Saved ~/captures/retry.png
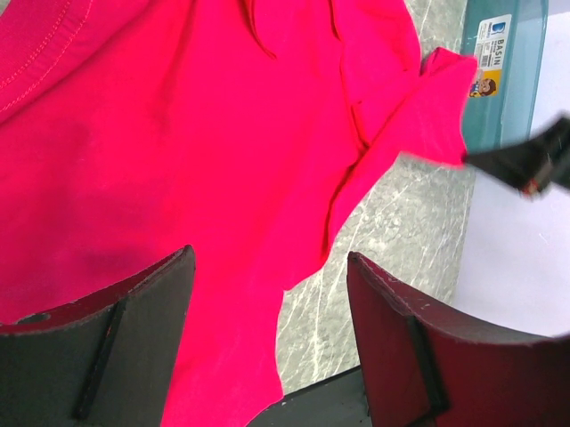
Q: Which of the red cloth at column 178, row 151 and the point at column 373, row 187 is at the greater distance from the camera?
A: The point at column 373, row 187.
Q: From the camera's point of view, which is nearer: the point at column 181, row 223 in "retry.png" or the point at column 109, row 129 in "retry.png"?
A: The point at column 109, row 129 in "retry.png".
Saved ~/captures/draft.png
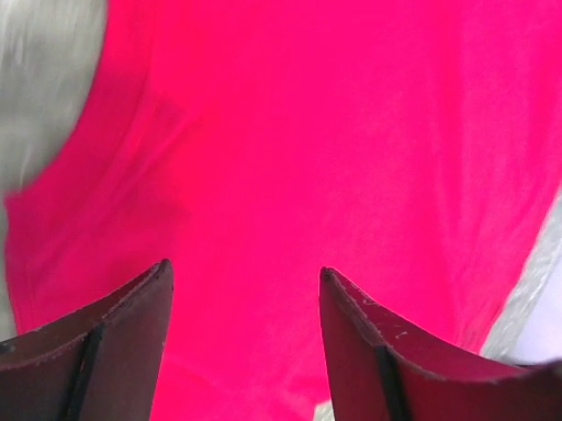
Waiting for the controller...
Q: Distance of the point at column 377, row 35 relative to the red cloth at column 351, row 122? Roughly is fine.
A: About 5 cm.
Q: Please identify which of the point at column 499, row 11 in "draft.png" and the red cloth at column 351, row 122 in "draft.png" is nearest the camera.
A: The red cloth at column 351, row 122 in "draft.png".
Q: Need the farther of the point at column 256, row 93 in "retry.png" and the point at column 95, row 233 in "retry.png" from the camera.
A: The point at column 256, row 93 in "retry.png".
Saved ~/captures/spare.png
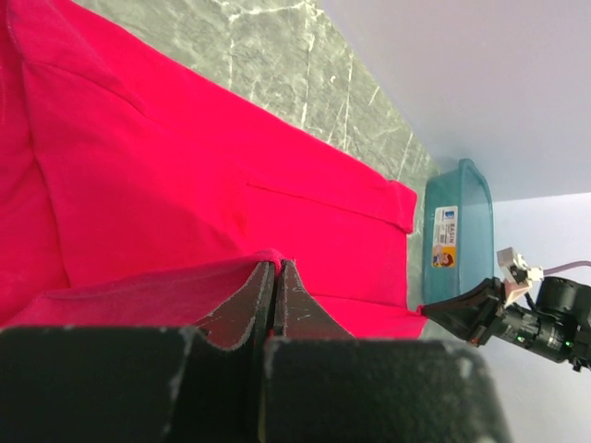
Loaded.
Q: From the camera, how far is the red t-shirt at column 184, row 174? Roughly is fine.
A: About 34 cm.
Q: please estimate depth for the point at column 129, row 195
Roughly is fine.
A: About 30 cm.
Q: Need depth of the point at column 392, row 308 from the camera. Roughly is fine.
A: About 60 cm.
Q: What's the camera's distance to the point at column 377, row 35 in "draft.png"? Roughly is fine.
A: About 26 cm.
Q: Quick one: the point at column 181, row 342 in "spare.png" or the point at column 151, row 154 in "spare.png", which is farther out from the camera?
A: The point at column 151, row 154 in "spare.png".
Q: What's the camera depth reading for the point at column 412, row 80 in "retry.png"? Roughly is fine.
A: About 45 cm.
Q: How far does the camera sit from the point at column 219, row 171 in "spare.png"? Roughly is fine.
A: About 37 cm.
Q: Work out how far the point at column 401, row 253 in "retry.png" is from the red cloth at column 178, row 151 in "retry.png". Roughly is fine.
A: About 40 cm.
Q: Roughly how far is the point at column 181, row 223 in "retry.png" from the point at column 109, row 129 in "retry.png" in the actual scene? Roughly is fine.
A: About 8 cm.
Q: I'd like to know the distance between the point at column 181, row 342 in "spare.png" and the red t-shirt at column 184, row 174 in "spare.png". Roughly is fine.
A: About 32 cm.
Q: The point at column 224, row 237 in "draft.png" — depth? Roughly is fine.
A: About 25 cm.
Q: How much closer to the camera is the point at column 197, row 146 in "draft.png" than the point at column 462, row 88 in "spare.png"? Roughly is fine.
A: 41 cm.
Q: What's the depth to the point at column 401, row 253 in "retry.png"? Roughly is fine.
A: About 54 cm.
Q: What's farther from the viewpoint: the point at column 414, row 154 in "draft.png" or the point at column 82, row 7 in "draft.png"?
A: The point at column 414, row 154 in "draft.png".
